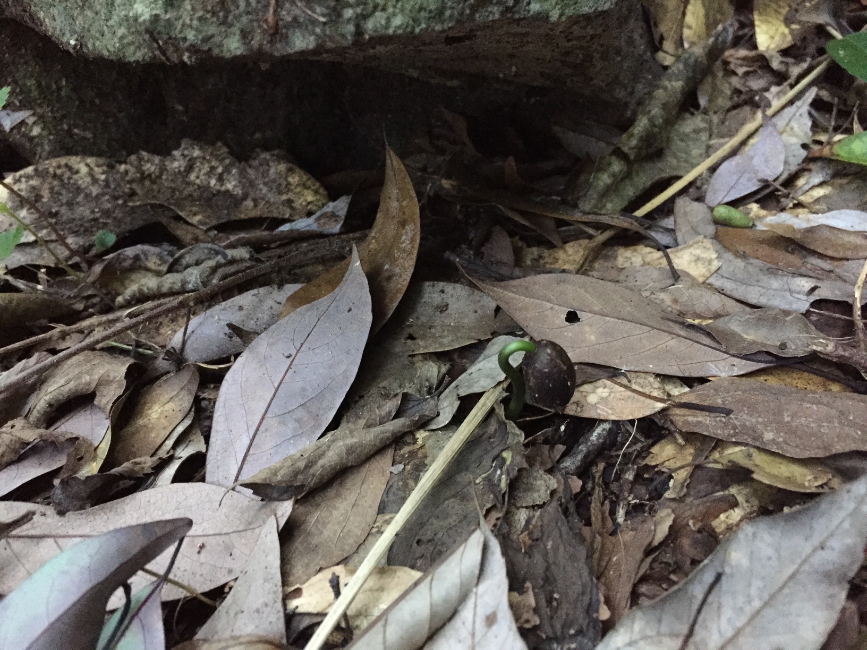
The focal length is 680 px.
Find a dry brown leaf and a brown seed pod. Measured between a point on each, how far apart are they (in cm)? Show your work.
Dry brown leaf: pixel (611, 326), depth ~ 21.2 cm
Brown seed pod: pixel (548, 376), depth ~ 18.3 cm
Gap in the image plane ~ 2.8 cm
Depth gap = 21.2 - 18.3 = 2.9 cm
Distance = sqrt(gap in the image plane**2 + depth gap**2) = sqrt(2.8**2 + 2.9**2) = 4.0 cm
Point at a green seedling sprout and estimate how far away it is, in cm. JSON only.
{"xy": [514, 374], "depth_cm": 18.8}
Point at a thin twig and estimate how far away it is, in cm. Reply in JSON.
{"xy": [706, 163], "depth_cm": 27.1}
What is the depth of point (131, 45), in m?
0.223
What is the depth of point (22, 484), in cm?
20.5
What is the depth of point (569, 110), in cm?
29.5
